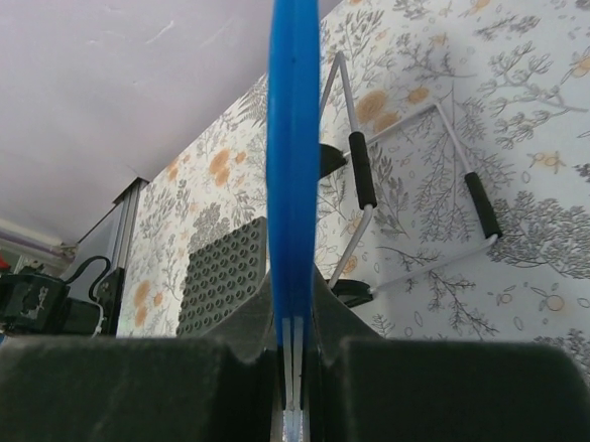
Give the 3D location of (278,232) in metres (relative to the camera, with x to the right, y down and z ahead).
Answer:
(-0.003, 0.002, 0.066)

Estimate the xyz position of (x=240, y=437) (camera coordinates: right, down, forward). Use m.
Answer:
(-0.007, 0.028, 0.051)

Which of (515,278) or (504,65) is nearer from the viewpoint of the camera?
(515,278)

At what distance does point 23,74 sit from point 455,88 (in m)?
0.635

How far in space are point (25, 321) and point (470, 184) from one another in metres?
0.539

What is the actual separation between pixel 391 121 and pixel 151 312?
38.4 centimetres

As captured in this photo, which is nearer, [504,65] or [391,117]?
[504,65]

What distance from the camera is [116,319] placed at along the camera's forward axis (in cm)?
59.3

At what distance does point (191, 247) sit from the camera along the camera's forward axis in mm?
530

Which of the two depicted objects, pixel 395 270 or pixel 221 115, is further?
pixel 221 115

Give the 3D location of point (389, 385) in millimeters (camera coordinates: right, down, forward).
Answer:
(8, 13, 32)

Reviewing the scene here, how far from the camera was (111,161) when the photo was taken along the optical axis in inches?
29.64

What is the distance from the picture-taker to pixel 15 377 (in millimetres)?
33

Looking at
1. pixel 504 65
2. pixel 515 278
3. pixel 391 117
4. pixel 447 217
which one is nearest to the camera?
pixel 515 278

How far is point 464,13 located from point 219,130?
395 mm

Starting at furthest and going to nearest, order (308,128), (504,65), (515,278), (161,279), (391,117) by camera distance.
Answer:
(161,279)
(391,117)
(504,65)
(515,278)
(308,128)

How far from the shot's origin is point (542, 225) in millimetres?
242

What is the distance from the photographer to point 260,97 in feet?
1.941

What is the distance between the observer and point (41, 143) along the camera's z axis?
27.77 inches

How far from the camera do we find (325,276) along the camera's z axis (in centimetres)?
34.6

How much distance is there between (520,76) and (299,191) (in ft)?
1.029

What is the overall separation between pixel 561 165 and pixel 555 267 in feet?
0.228

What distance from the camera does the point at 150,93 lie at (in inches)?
26.07
